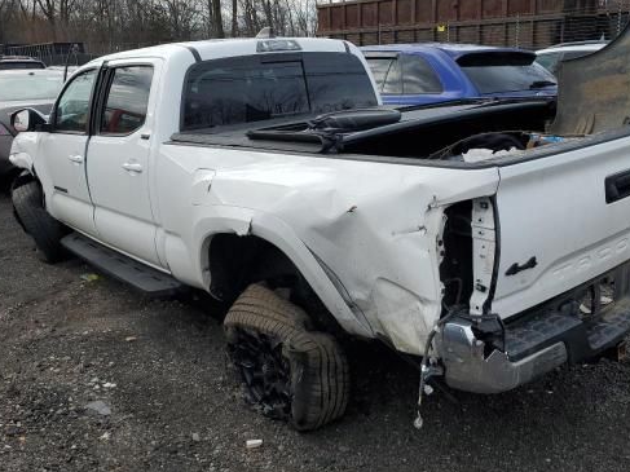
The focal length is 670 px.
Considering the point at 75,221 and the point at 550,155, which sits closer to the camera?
the point at 550,155

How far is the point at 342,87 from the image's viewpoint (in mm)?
4710

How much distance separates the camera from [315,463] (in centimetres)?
304

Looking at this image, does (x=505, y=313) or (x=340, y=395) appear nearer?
(x=505, y=313)

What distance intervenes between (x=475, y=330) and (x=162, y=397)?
198 cm

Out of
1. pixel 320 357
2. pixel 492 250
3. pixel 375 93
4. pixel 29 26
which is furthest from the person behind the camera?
pixel 29 26

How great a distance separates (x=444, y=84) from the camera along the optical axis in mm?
6775

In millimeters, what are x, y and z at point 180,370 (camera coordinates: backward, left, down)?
(-3948, 783, 784)

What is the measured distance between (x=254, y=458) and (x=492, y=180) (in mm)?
1725

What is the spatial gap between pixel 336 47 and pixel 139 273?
2091 mm

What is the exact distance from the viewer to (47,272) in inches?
231

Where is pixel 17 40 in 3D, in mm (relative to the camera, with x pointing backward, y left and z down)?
(-61711, 27289, -17952)

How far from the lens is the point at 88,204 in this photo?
192 inches

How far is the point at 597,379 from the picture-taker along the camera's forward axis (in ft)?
11.9

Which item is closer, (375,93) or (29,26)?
(375,93)

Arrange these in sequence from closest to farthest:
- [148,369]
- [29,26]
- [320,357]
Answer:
[320,357], [148,369], [29,26]

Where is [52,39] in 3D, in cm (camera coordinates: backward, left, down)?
(-5601, 2190, -1643)

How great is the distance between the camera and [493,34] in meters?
15.0

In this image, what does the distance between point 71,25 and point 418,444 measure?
198ft

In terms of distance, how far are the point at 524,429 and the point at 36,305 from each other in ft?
11.9

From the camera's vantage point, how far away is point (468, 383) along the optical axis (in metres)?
2.38

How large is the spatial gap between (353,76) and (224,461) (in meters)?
2.86

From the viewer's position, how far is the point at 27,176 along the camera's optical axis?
20.2 feet
